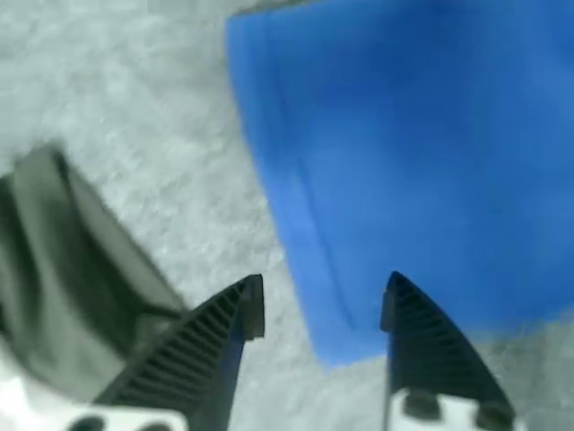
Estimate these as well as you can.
### Depth check: which is nearer the camera, the dark cloth @ [63, 270] or point [286, 328]?
A: point [286, 328]
B: the dark cloth @ [63, 270]
B

### Estimate how far from the lens point [556, 412] is.
A: 10.1 centimeters
B: 4.7 centimeters
C: 21.9 centimeters
D: 2.2 centimeters
C

### What's the depth of point [247, 271] in this frame?
A: 3.9 centimeters
B: 8.2 centimeters
C: 17.6 centimeters
C

### Need depth of point [291, 215] from the camera.
A: 45.0 centimeters
B: 16.7 centimeters
C: 10.2 centimeters
D: 27.4 centimeters
B

### Measure point [291, 215] to the dark cloth @ [63, 270], straight line.
A: 4.3 centimeters
B: 9.1 centimeters
B

### I'm wondering how far point [424, 249] is from point [338, 92].
A: 7.4 centimeters
B: 12.7 centimeters
C: 4.3 centimeters
D: 2.5 centimeters
A

### What's the z-distance of point [424, 249] from the camera?
A: 36.7 centimeters
B: 8.1 centimeters
C: 3.8 centimeters
D: 17.2 centimeters
D

